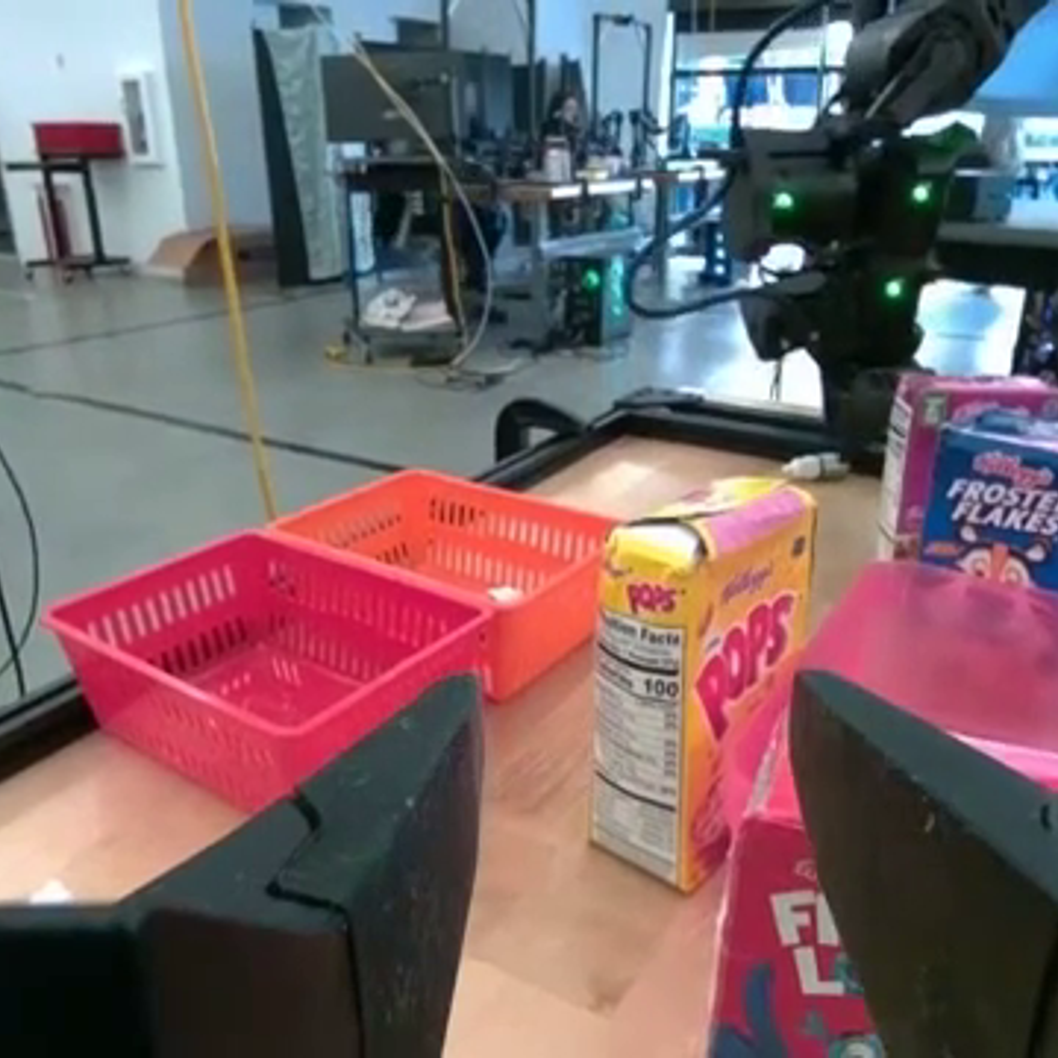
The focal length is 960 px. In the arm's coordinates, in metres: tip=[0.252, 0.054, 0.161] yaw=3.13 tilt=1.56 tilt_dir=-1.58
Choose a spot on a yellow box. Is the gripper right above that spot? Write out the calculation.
Yellow box: pixel (697, 677)
Spot straight below the gripper: below the image
Error right in the image ≈ 0.037 m
Error up in the image ≈ 0.160 m
Image right, in the arm's axes = (cos(yaw), sin(yaw)) = (cos(3.13), sin(3.13)) = (-1.000, 0.012)
Image up, in the arm's axes = (-sin(yaw), cos(yaw)) = (-0.012, -1.000)
Move = error right × image right + error up × image up = 0.037 × (-1.000, 0.012) + 0.160 × (-0.012, -1.000) = (-0.039, -0.160) m
Target = tip + move = (0.252, 0.054) + (-0.039, -0.160) = (0.213, -0.106) m
Distance to move = √((-0.039)² + (-0.160)²) = 0.165 m
Lined up (within 0.02 m)? 0.165 ≥ 0.02, so no
